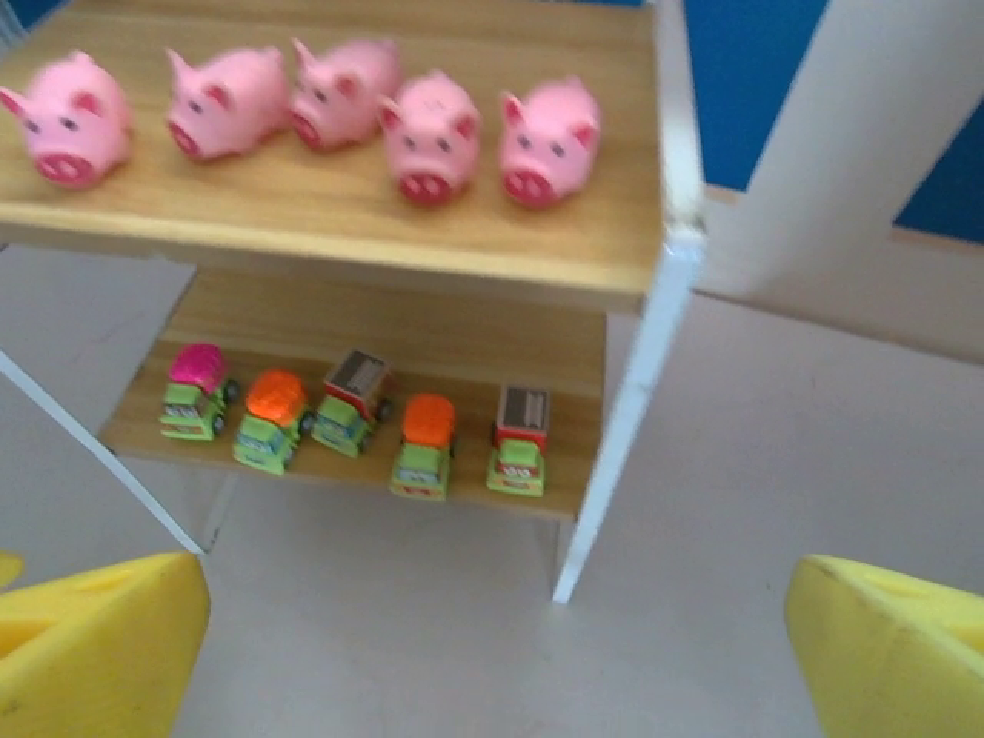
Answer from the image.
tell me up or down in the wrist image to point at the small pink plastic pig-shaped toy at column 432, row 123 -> up
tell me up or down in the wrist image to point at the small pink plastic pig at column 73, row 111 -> up
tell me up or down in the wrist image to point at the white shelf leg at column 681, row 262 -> up
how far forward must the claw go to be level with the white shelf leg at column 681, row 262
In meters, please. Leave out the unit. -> 0.096
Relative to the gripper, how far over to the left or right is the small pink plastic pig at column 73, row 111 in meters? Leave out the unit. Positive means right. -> -0.141
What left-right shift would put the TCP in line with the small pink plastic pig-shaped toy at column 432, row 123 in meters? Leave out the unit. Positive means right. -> -0.021
